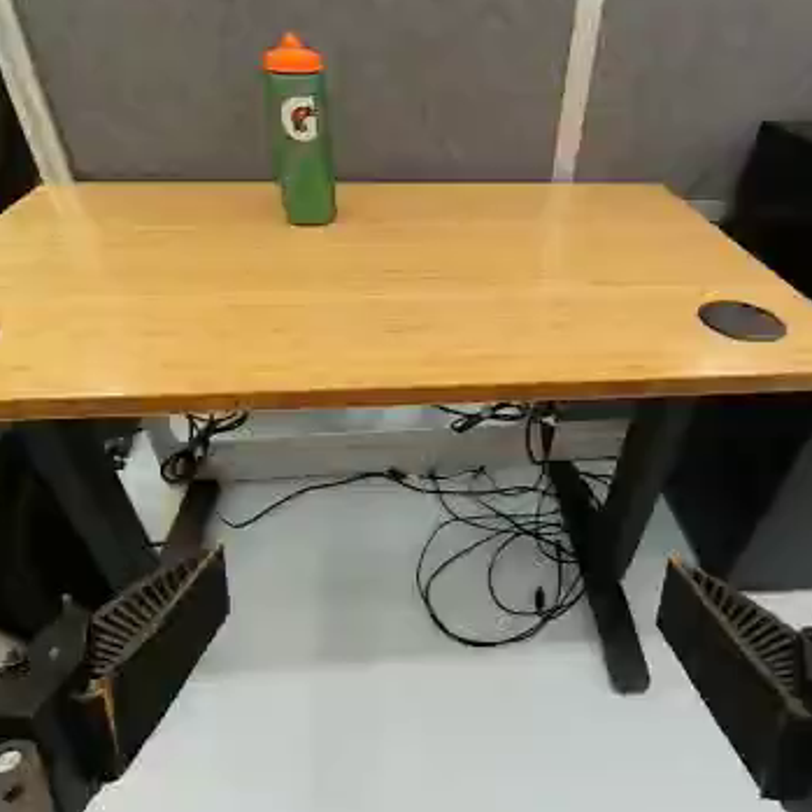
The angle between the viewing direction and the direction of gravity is 53°.
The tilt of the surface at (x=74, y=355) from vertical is 90°.
